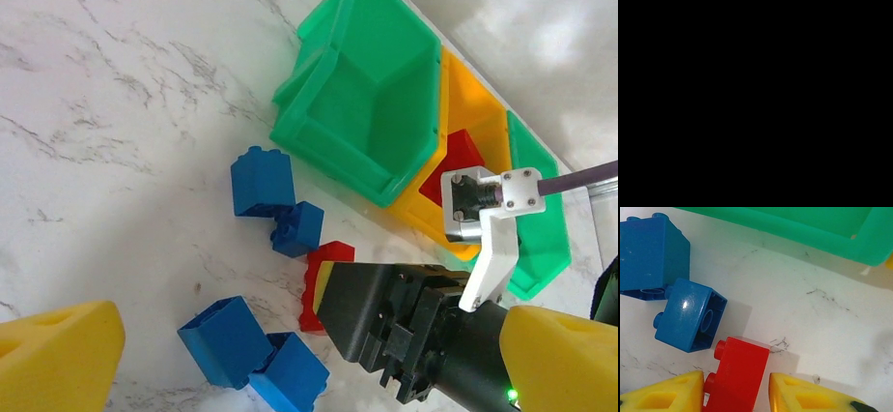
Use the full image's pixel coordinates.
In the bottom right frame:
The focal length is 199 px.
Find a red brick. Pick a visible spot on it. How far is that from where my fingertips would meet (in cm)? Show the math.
Where the fingertips would meet: pixel (737, 382), depth ≈ 9.3 cm
Red brick: pixel (738, 384), depth ≈ 8.9 cm
Ahead = object depth − fingertip depth = 8.9 − 9.3 = -0.4 cm
Right of the fingertips ≈ 0.1 cm
Down from the fingertips ≈ 0.0 cm
Straight-line distance = √(ahead² + right² + down²) = √((-0.4)² + 0.1² + 0.0²) = 0.4 cm
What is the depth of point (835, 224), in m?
0.080
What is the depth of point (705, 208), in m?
0.101
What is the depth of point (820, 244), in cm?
8.8
